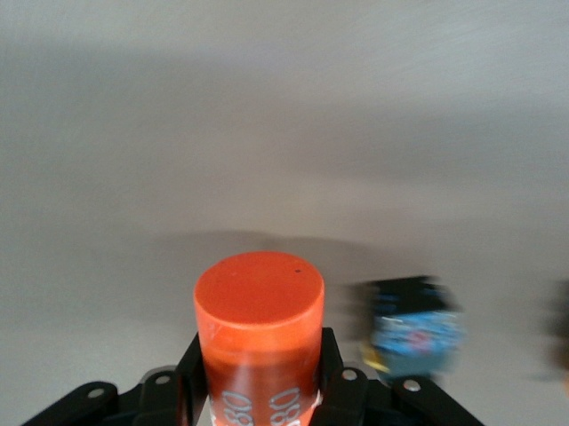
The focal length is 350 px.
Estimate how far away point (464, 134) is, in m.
0.15
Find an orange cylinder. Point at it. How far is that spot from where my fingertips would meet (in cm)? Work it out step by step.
Where the fingertips would meet: at (265, 346), depth: about 16.4 cm
Orange cylinder: at (260, 299), depth: about 11.0 cm
Forward = object depth - fingertip depth = 11.0 - 16.4 = -5.4 cm
Right of the fingertips: about 0.2 cm
Down from the fingertips: about -3.6 cm
Total distance = sqrt(forward^2 + right^2 + down^2) = sqrt((-5.4)^2 + 0.2^2 + (-3.6)^2) = 6.5 cm
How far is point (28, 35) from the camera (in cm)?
13.0
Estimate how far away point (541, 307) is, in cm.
19.1
